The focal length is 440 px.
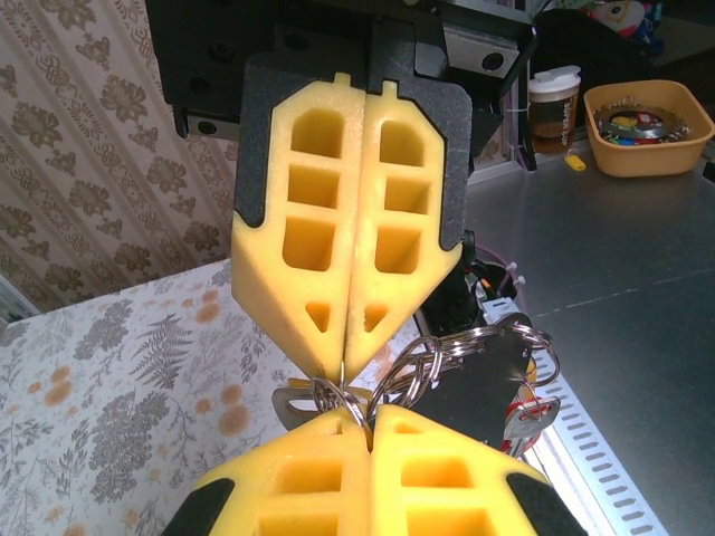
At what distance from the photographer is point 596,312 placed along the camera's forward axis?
539mm

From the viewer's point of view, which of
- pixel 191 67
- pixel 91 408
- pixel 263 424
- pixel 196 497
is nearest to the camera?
pixel 196 497

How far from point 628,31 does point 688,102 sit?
1.647 feet

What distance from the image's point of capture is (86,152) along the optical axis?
2.297 ft

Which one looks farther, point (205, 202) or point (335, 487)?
point (205, 202)

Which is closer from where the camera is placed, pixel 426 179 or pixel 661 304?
pixel 426 179

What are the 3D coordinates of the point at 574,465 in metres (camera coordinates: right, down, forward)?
(0.206, 0.189, 0.415)

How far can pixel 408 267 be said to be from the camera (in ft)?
0.323

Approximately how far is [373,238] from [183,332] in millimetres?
659

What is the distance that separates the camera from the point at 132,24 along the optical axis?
606mm

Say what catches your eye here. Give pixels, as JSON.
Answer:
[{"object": "keyring", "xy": [331, 390]}]

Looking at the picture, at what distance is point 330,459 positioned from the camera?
0.234ft

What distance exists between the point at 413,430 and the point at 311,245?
0.141ft

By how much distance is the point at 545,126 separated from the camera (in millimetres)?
788

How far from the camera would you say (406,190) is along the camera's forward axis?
0.319 ft

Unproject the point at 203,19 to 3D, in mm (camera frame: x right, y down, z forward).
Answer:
(-37, -58, 100)

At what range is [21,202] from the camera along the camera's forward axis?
73.3 centimetres

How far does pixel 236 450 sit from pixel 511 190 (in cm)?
60.0
